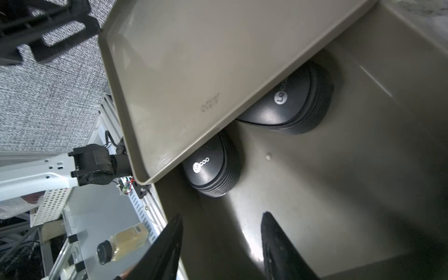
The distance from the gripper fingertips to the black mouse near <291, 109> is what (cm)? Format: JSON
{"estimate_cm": 8.9}
